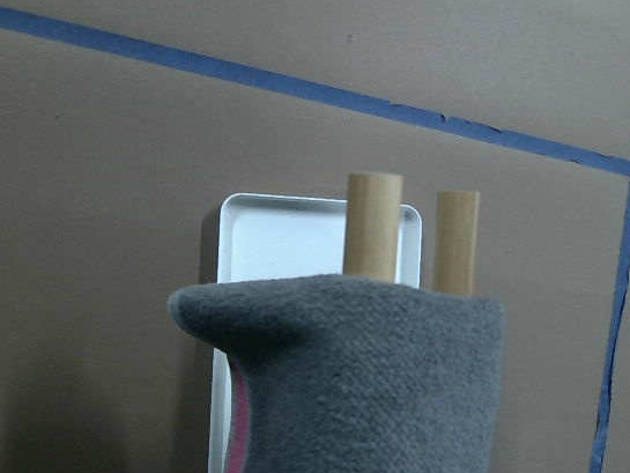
farther one between the surface at <487, 372> and the surface at <177, 355> = the surface at <177, 355>
Euclidean distance the surface at <313, 53> to the surface at <479, 384> = 7.9 inches
the surface at <313, 53> distance from lens = 11.2 inches
the surface at <479, 384> observed depth = 5.7 inches
sensor-to-surface at <112, 96> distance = 10.3 inches
the surface at <54, 30> camera distance = 10.1 inches
the surface at <445, 83> depth (from camera) = 11.9 inches
est. distance the surface at <112, 96> to the surface at <54, 30> = 1.5 inches
